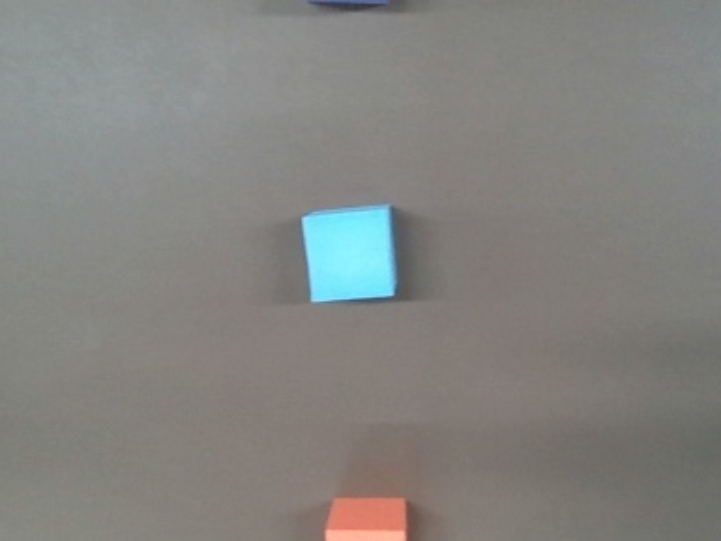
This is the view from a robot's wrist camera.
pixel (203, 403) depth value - 23.6 in
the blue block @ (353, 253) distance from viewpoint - 20.4 in
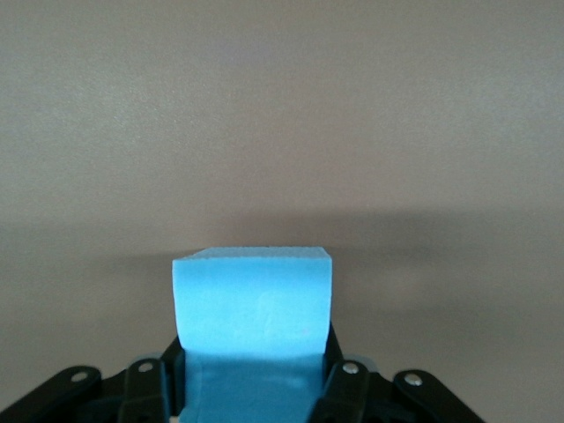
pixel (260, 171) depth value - 7.1 in
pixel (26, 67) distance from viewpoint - 6.7 in
